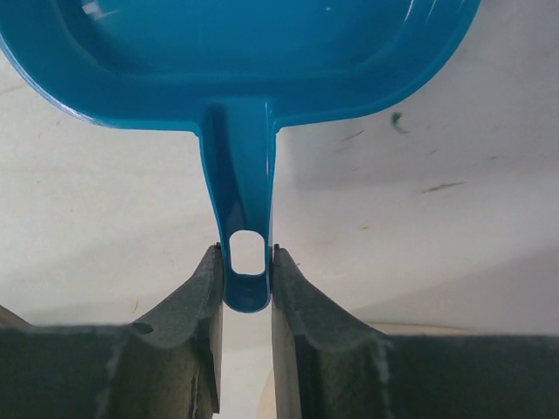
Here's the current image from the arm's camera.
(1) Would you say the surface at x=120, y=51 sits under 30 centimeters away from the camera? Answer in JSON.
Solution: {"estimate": true}
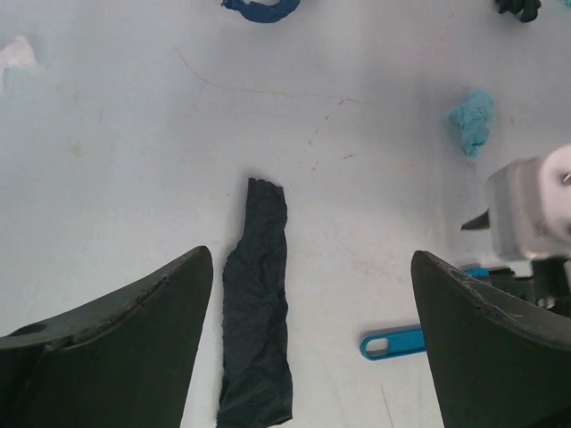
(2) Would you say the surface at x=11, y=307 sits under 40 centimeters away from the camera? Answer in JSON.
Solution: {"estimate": true}
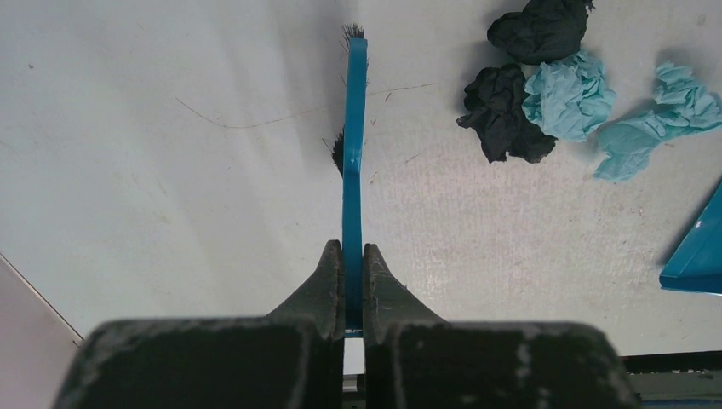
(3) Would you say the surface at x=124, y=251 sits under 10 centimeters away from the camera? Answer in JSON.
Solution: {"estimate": false}
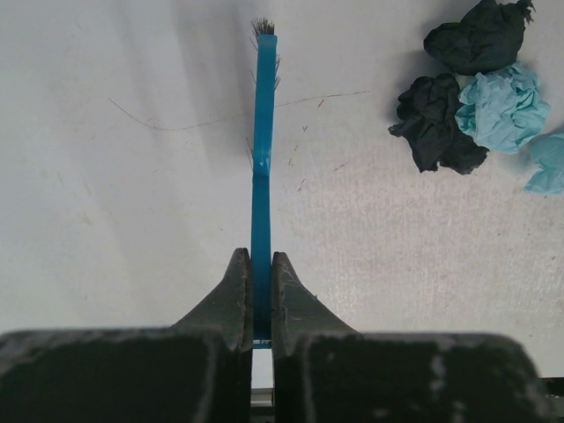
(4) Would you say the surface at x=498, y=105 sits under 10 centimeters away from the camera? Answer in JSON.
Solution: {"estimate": false}
